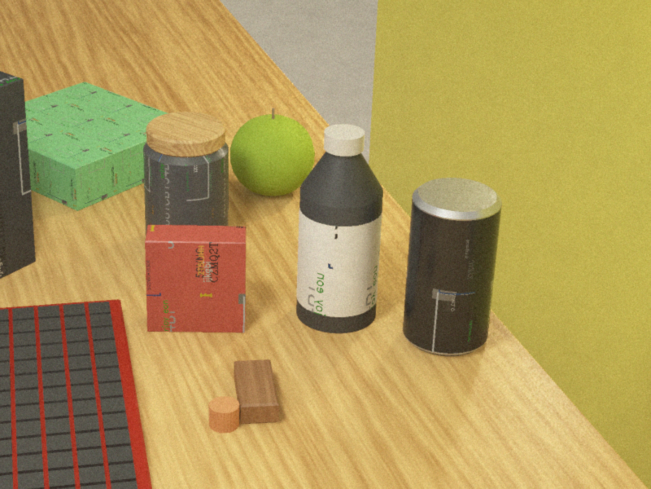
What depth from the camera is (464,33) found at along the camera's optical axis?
5.846ft

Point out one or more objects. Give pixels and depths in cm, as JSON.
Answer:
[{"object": "box", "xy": [85, 144], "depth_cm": 126.8}, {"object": "jar", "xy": [185, 170], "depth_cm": 112.3}]

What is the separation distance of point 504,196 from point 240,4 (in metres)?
2.365

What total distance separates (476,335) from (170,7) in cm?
86.6

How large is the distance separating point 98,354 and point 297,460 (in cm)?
17.8

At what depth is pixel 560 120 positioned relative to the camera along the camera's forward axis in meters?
1.567

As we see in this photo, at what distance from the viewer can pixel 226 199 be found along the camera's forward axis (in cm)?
116.5

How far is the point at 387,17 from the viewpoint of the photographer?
2.026 metres

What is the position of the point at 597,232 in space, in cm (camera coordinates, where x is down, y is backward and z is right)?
(-1.3, -151.7, 29.8)

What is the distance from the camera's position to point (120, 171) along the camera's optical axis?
1268 mm

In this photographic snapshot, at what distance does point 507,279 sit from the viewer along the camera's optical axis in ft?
5.738

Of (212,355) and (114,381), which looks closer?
(114,381)

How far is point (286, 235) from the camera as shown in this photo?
1.217 meters

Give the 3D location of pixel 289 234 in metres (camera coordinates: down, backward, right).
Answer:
(-0.009, -1.218, -0.032)

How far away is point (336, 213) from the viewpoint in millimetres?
1025

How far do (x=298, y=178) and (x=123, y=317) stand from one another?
0.265 metres

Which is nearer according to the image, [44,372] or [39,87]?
[44,372]
